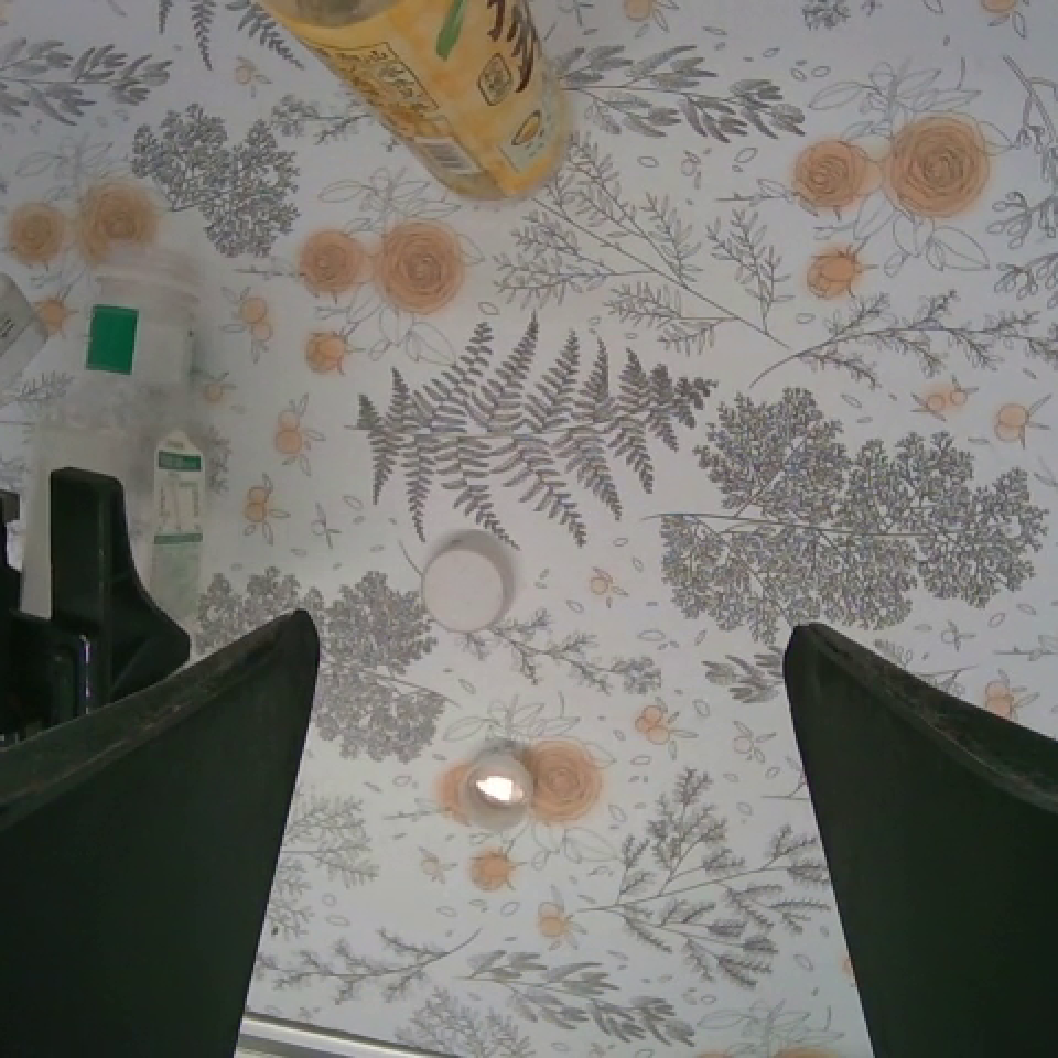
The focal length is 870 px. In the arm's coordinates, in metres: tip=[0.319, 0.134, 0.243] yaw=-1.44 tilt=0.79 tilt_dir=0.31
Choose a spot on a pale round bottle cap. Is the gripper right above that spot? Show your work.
Pale round bottle cap: at (463, 585)
Going straight down, the gripper lands at: (648, 524)
Gap right in the picture: about -0.079 m
Gap up in the picture: about -0.028 m
Picture right, in the arm's axes = (cos(yaw), sin(yaw)) = (cos(-1.44), sin(-1.44)) = (0.130, -0.991)
Picture up, in the arm's axes = (-sin(yaw), cos(yaw)) = (0.991, 0.130)
Move = gap right * picture right + gap up * picture up = -0.079 * (0.130, -0.991) + (-0.028) * (0.991, 0.130) = (-0.038, 0.075) m
New position = tip + move = (0.319, 0.134) + (-0.038, 0.075) = (0.281, 0.209) m
Length of the move = sqrt((-0.038)^2 + 0.075^2) = 0.084 m
Lined up (within 0.02 m)? 0.084 >= 0.02, so no
